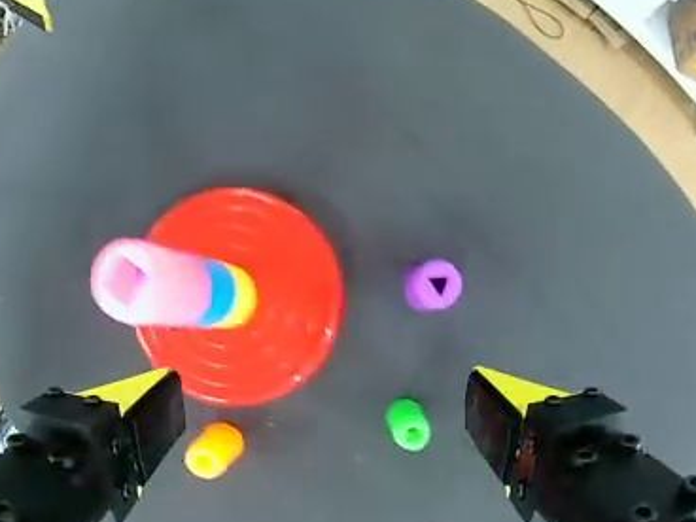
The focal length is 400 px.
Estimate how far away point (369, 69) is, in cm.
34.2
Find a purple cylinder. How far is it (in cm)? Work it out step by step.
Pixel: (432, 284)
Edges: (434, 260), (434, 311)
Apparent size = 311 - 260 = 51 px
Physical size: about 3.4 cm
Distance from the camera = focal length * physical size / apparent size = 400 * 3.4 / 51 = 26.7 cm
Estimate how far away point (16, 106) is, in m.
0.353
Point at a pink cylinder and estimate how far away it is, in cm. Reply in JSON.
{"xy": [146, 284], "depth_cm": 14.5}
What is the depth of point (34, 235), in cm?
32.3
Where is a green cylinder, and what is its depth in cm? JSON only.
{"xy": [407, 418], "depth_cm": 24.5}
